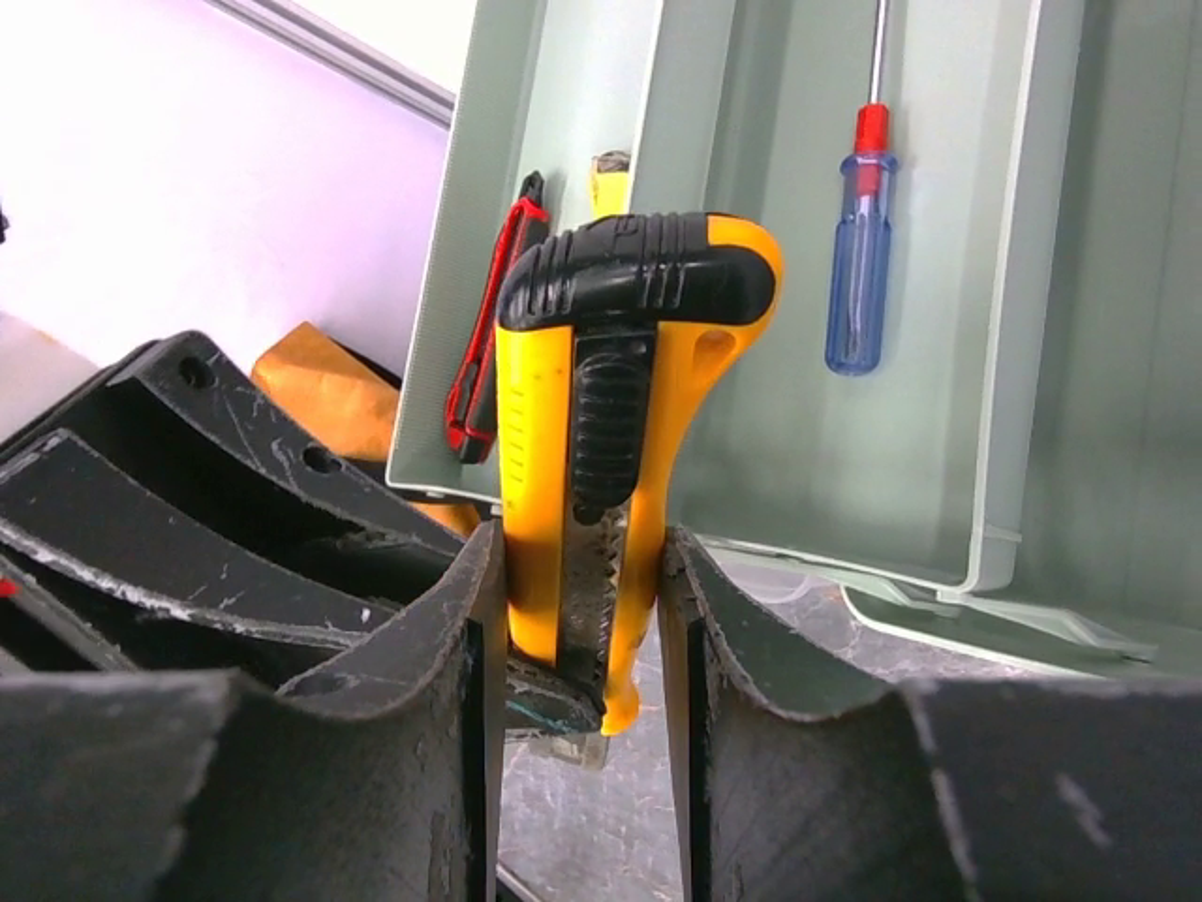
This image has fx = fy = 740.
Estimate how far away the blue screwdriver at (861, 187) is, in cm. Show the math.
Actual size: about 2.0 cm
Edges: (844, 186), (891, 190)
Size in the image = sqrt((891 - 844)^2 + (190 - 186)^2) = 47 px
Distance = focal length * actual size / size in the image = 740 * 2.0 / 47 = 31.5 cm
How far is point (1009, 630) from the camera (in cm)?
29.5
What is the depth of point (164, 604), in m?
0.137
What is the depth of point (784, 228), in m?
0.365
